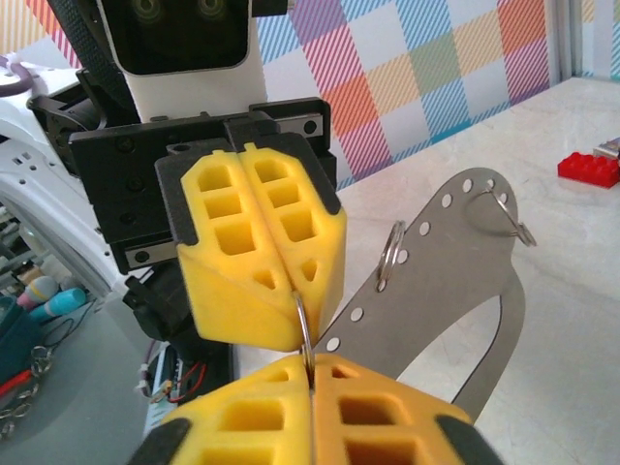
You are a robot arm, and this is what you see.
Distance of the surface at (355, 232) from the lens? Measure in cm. about 58.7cm
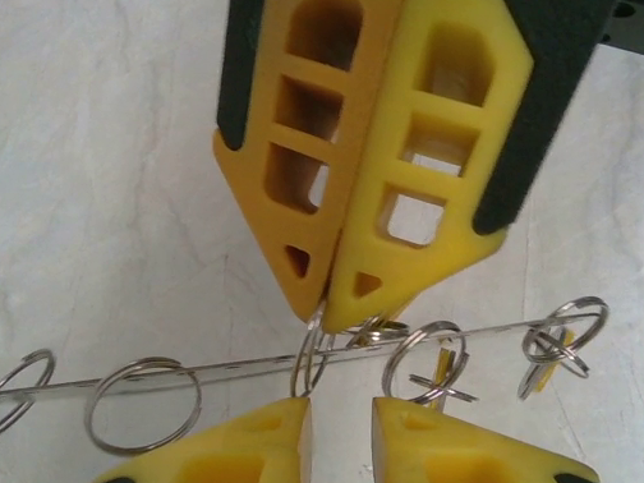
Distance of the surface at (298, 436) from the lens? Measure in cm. about 7.5cm
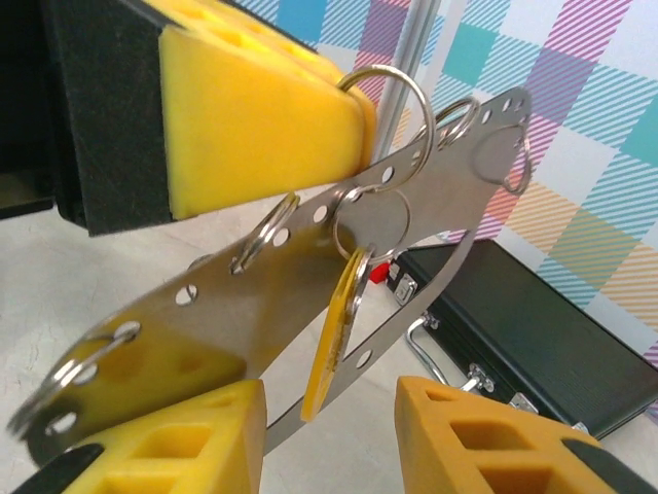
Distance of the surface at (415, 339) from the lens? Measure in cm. about 50.8cm
